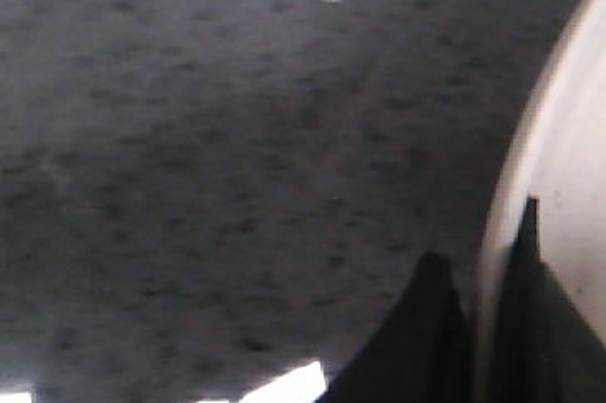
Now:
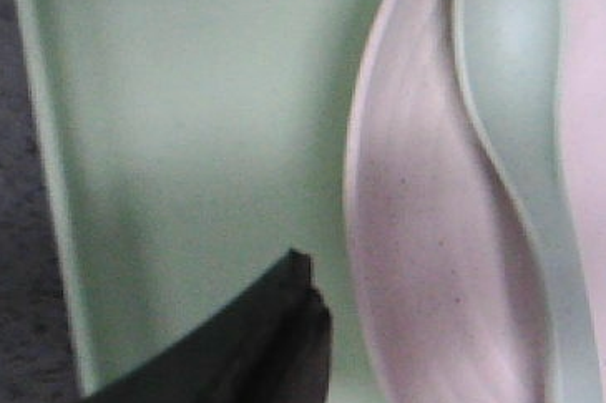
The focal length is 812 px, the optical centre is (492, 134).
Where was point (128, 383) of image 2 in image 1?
on the gripper
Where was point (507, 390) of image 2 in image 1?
out of view
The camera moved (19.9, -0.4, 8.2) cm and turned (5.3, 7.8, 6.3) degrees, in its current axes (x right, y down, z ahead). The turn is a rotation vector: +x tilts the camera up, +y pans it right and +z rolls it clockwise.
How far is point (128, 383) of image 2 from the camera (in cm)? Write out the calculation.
In image 1: it moves with the camera, so can't triangulate
Depth by eye ≈ 8.1 cm
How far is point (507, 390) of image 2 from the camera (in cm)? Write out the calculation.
In image 1: out of view, so can't triangulate
Depth by eye ≈ 21.8 cm
